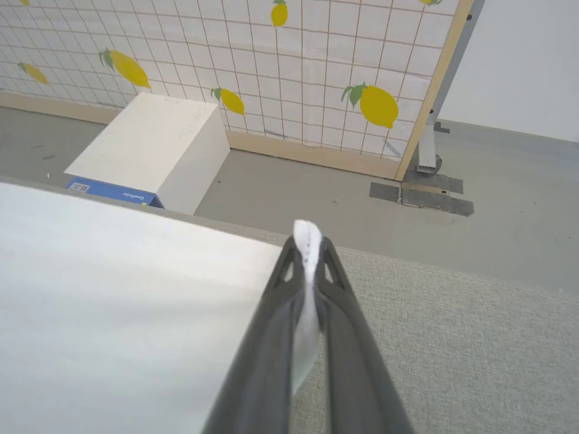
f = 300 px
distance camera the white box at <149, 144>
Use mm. 653 mm.
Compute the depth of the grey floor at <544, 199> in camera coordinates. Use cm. 68.9 cm.
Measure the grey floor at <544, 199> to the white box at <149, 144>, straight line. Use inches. 36.5 in.
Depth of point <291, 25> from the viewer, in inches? 20.6 in.
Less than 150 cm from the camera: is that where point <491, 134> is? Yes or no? Yes.
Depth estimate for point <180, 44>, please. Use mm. 618 mm.
